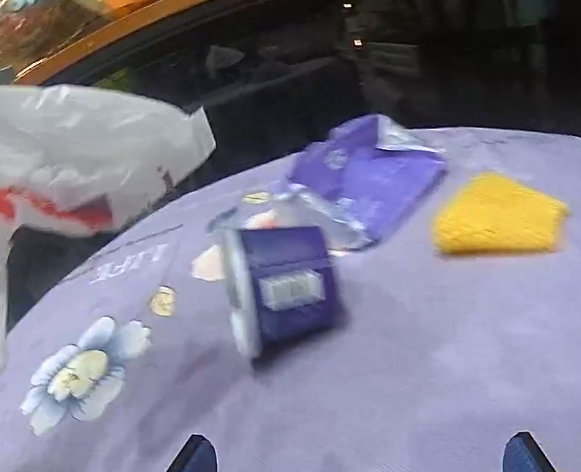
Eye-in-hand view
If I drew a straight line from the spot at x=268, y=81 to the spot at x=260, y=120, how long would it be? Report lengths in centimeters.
around 23.0 cm
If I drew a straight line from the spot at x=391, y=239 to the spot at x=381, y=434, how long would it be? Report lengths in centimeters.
around 18.1 cm
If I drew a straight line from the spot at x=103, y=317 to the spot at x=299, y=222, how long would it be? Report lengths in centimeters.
around 21.2 cm
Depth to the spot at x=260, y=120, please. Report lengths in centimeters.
around 158.4 cm
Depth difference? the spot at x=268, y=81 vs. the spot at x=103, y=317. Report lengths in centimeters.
around 130.5 cm
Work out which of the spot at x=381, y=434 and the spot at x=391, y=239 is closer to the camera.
the spot at x=381, y=434
